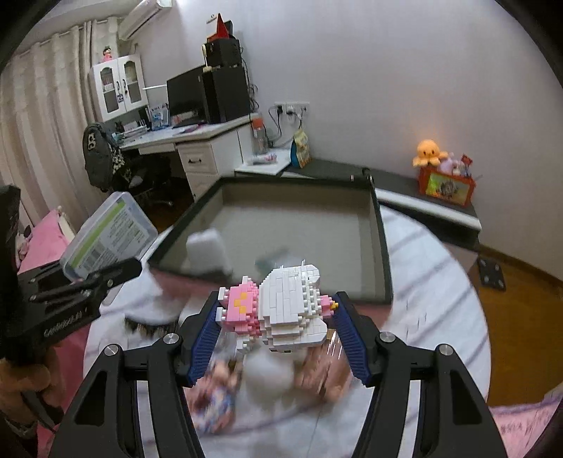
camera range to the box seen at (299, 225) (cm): 34
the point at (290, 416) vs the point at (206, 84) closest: point at (290, 416)
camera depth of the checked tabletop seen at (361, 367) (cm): Checked tabletop not found.
